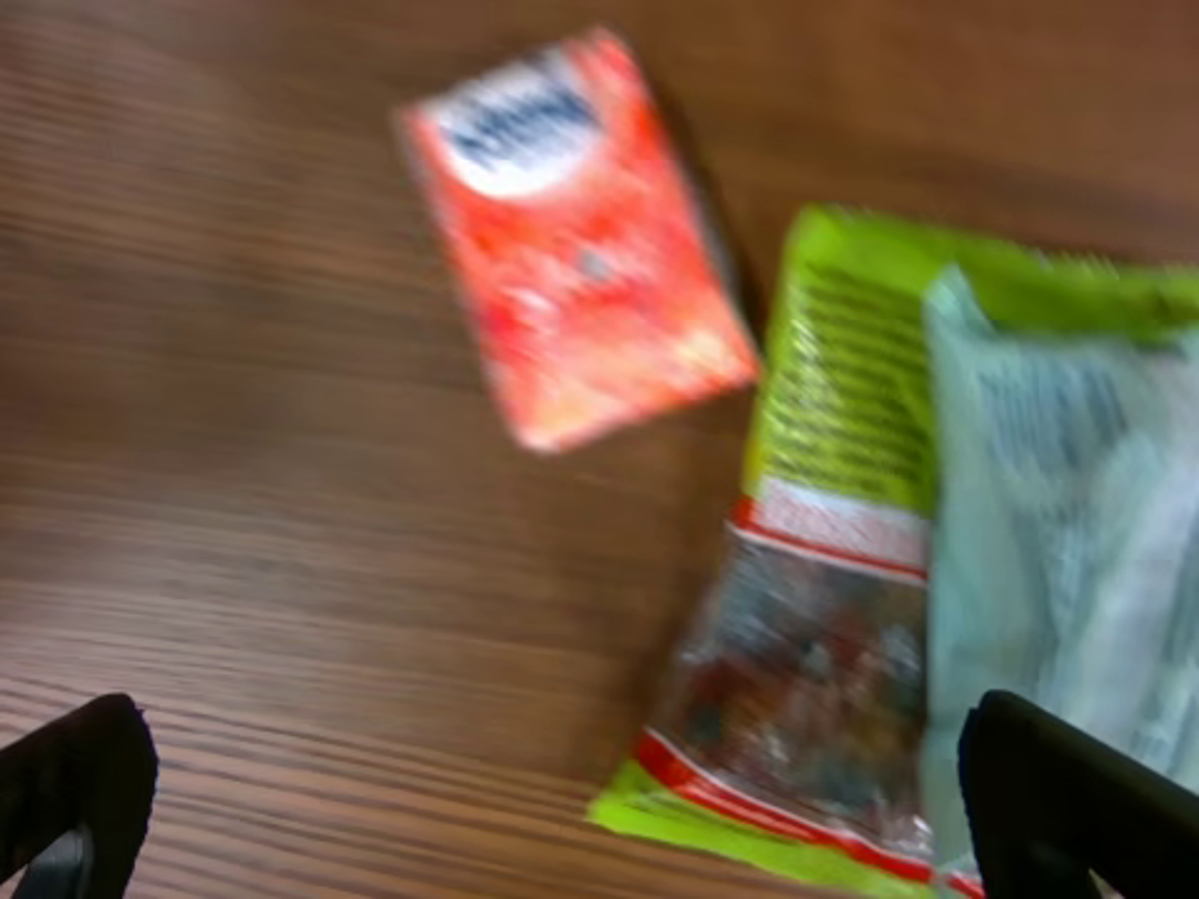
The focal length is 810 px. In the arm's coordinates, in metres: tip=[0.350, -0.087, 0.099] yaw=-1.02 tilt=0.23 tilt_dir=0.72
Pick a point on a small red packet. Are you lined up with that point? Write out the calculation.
Small red packet: at (578, 238)
Spot straight below the gripper: (577, 479)
Error right in the picture ≈ 0.000 m
Error up in the picture ≈ 0.060 m
Picture right, in the arm's axes = (cos(yaw), sin(yaw)) = (cos(-1.02), sin(-1.02)) = (0.523, -0.852)
Picture up, in the arm's axes = (-sin(yaw), cos(yaw)) = (0.852, 0.523)
Move = error right × picture right + error up × picture up = 0.000 × (0.523, -0.852) + 0.060 × (0.852, 0.523) = (0.051, 0.031) m
New position = tip + move = (0.350, -0.087) + (0.051, 0.031) = (0.401, -0.056) m
Length of the move = √(0.051² + 0.031²) = 0.060 m
Lined up (within 0.02 m)? 0.060 ≥ 0.02, so no
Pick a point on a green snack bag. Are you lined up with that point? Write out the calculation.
Green snack bag: at (835, 550)
Spot straight below the gripper: (577, 479)
Error right in the picture ≈ 0.060 m
Error up in the picture ≈ -0.010 m
Picture right, in the arm's axes = (cos(yaw), sin(yaw)) = (cos(-1.02), sin(-1.02)) = (0.523, -0.852)
Picture up, in the arm's axes = (-sin(yaw), cos(yaw)) = (0.852, 0.523)
Move = error right × picture right + error up × picture up = 0.060 × (0.523, -0.852) + (-0.010) × (0.852, 0.523) = (0.023, -0.056) m
New position = tip + move = (0.350, -0.087) + (0.023, -0.056) = (0.373, -0.143) m
Length of the move = √(0.023² + (-0.056)²) = 0.061 m
Lined up (within 0.02 m)? 0.061 ≥ 0.02, so no
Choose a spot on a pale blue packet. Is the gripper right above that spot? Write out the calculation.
Pale blue packet: at (1100, 540)
Spot straight below the gripper: (577, 479)
Error right in the picture ≈ 0.105 m
Error up in the picture ≈ 0.003 m
Picture right, in the arm's axes = (cos(yaw), sin(yaw)) = (cos(-1.02), sin(-1.02)) = (0.523, -0.852)
Picture up, in the arm's axes = (-sin(yaw), cos(yaw)) = (0.852, 0.523)
Move = error right × picture right + error up × picture up = 0.105 × (0.523, -0.852) + 0.003 × (0.852, 0.523) = (0.057, -0.088) m
New position = tip + move = (0.350, -0.087) + (0.057, -0.088) = (0.407, -0.175) m
Length of the move = √(0.057² + (-0.088)²) = 0.105 m
Lined up (within 0.02 m)? 0.105 ≥ 0.02, so no
